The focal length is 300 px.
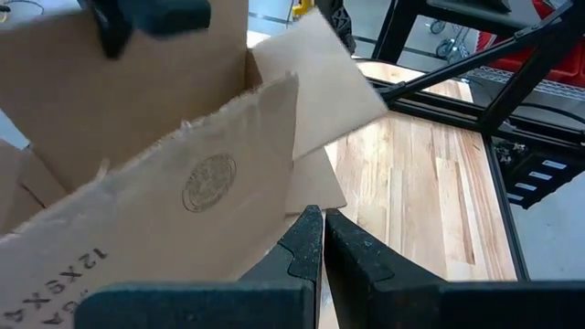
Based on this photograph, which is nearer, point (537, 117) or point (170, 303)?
point (170, 303)

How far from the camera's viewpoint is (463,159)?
583 mm

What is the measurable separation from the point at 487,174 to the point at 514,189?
24.9 centimetres

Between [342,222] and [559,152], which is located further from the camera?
[559,152]

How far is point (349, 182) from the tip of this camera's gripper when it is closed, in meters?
0.41

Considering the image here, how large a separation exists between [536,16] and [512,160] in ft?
1.99

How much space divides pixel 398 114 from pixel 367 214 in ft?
0.91

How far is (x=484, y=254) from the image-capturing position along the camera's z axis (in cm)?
45.7

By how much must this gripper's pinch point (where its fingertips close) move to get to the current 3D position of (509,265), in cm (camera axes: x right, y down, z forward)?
(32.1, 13.2, 34.1)

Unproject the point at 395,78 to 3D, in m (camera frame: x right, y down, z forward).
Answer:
(0.244, -0.216, 0.716)

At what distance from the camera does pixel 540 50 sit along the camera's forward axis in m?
0.50

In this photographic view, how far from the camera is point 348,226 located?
8.7 cm

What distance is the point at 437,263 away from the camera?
436 mm

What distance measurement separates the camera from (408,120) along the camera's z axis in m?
0.64

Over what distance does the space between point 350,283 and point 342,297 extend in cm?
1.1

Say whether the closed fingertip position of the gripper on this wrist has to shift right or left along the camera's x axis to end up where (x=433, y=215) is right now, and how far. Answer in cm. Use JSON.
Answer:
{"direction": "right", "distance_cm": 22.0}

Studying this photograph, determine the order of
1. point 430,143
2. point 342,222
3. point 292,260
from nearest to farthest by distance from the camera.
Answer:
point 292,260 < point 342,222 < point 430,143

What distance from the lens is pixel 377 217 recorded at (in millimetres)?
472

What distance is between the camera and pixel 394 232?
1.503 feet

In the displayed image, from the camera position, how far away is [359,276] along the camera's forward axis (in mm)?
64

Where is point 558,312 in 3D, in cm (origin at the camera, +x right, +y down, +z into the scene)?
(3.2, 1.8, 3.5)

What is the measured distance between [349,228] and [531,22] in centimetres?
120.4

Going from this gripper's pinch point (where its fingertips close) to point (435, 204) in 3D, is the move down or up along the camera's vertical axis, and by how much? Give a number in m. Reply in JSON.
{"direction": "down", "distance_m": 0.044}

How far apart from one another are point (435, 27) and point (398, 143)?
9.001 ft

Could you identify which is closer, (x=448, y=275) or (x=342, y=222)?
(x=342, y=222)

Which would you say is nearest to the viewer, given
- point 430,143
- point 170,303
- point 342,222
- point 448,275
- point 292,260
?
point 170,303

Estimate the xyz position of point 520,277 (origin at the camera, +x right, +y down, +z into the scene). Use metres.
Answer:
(0.340, 0.166, 0.441)
